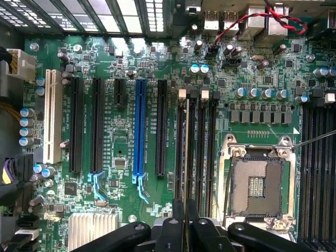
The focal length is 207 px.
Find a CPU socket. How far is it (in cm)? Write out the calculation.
Position in the image: (257, 186)
Edge pixels: (217, 181), (294, 183)
Size in pixels = sqrt((294 - 217)^2 + (183 - 181)^2) = 77 px
Real size ≈ 7.7 cm
Distance = focal length * real size / size in pixels = 207 * 7.7 / 77 = 20.7 cm
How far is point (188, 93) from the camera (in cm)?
19.8
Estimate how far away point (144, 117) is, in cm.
19.7
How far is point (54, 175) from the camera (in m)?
0.20
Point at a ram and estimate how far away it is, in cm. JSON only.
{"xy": [185, 147], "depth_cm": 19.9}
